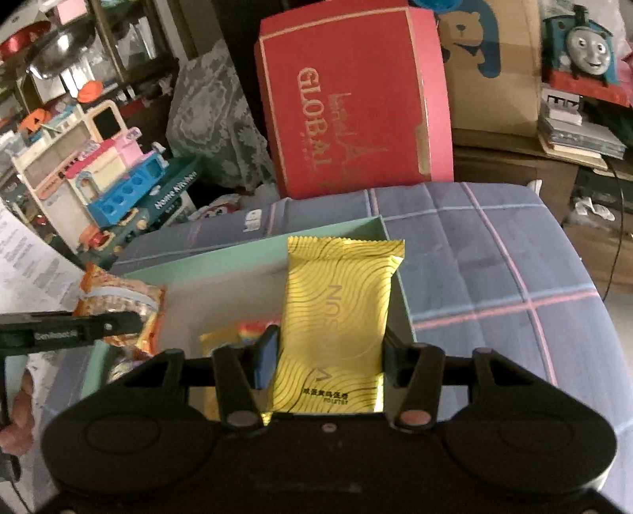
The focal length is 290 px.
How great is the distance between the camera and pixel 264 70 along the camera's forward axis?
45.1 centimetres

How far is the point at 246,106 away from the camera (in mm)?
750

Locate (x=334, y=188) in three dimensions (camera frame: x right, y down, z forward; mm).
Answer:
(10, -134, 530)

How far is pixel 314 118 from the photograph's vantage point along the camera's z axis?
1.561 feet

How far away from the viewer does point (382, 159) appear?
47.8 cm

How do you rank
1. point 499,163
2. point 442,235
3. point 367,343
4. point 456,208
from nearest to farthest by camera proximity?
point 367,343, point 442,235, point 456,208, point 499,163

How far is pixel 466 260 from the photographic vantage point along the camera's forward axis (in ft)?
1.037

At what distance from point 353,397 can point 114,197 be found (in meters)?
0.918

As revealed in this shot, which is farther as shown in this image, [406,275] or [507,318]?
[406,275]

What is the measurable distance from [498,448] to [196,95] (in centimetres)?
117.1

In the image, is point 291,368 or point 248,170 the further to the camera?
point 248,170

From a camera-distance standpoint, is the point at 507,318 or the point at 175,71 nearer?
the point at 507,318

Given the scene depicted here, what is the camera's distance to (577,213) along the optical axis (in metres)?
0.509

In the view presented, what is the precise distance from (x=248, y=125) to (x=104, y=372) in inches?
29.14

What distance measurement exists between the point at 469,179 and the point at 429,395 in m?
0.565

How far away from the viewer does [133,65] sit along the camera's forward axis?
2.583ft

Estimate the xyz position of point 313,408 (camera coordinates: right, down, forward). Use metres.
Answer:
(-0.006, 0.063, 0.113)

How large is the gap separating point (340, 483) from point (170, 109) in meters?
1.302

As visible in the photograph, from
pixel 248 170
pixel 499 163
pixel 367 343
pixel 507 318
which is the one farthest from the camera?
pixel 248 170

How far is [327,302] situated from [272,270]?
237 millimetres

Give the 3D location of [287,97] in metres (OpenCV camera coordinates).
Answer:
(-0.074, -0.294, 0.468)

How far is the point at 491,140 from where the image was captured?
1.556ft

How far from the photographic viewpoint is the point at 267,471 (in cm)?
4.1
